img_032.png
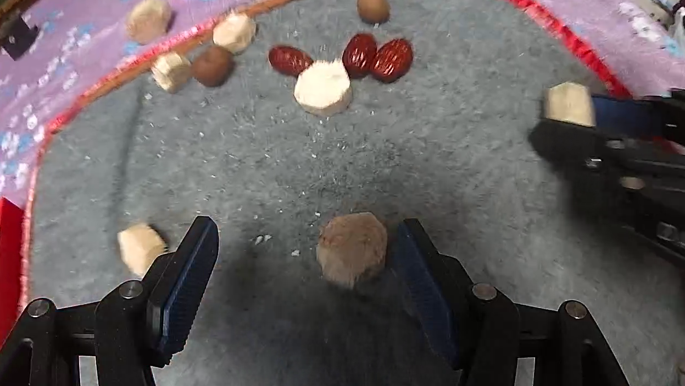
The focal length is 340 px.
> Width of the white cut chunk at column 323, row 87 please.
3.0 centimetres, roughly.
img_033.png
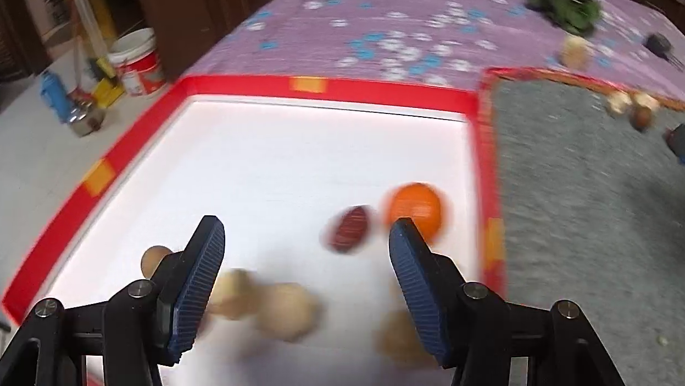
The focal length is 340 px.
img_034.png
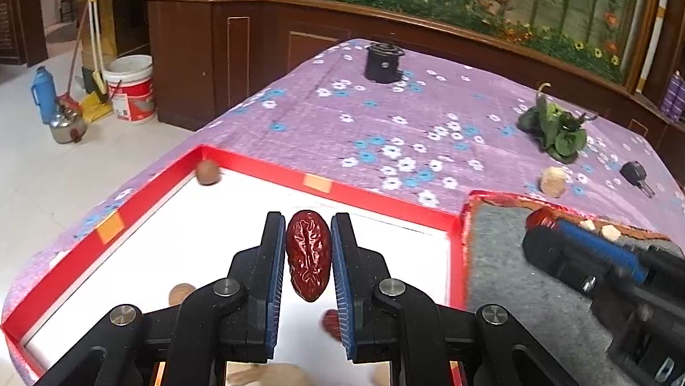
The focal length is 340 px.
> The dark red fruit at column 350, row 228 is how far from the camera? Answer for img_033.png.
Estimated at 17.2 centimetres.
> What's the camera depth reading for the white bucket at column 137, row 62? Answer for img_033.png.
It's roughly 170.0 centimetres from the lens.
